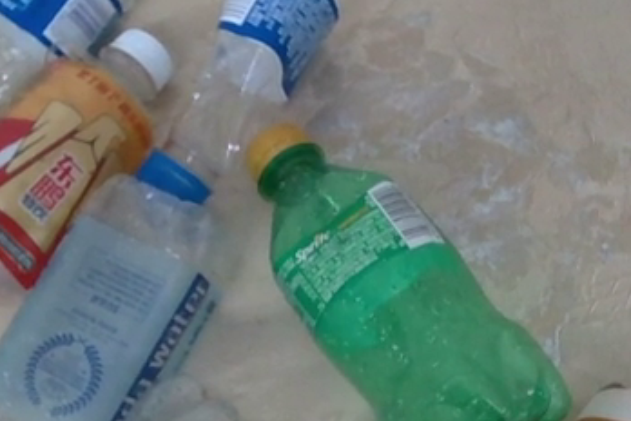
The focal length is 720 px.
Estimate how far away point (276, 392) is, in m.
0.293
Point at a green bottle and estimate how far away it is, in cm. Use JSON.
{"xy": [457, 381], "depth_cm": 22.0}
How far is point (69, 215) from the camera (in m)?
0.288
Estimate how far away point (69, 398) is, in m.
0.246
